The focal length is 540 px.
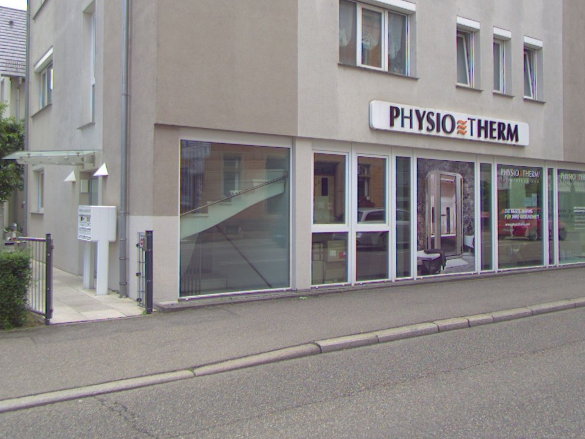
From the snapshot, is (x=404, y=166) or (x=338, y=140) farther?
(x=404, y=166)

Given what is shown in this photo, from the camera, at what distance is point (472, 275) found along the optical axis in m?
11.2

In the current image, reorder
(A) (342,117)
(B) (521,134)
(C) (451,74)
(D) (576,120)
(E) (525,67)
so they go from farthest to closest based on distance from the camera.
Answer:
1. (D) (576,120)
2. (E) (525,67)
3. (B) (521,134)
4. (C) (451,74)
5. (A) (342,117)

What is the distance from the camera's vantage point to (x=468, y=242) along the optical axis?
12.4m

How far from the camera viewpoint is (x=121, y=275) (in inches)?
332

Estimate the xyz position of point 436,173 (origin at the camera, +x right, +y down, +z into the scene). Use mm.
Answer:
(2980, -941, 11689)

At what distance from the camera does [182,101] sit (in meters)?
7.82

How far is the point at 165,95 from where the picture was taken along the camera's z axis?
767 cm

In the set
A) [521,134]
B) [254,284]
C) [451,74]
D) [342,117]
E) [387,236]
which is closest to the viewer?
[254,284]

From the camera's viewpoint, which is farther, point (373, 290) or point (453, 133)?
point (453, 133)

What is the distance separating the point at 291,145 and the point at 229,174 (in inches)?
48.6

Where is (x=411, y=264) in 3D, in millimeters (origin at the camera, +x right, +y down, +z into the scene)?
(2349, 848, 11224)

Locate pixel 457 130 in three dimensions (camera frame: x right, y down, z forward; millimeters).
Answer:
(3375, -1769, 11561)

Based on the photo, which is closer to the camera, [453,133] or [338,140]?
[338,140]

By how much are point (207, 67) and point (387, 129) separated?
399cm

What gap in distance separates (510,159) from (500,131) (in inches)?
44.3

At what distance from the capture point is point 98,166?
368 inches

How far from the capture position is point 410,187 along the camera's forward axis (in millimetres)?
11159

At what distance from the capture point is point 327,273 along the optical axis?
10043mm

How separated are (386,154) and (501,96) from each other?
3.78 metres

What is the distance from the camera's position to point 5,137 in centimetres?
2069

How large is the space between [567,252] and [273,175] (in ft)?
33.3

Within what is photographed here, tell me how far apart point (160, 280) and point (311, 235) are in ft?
10.2
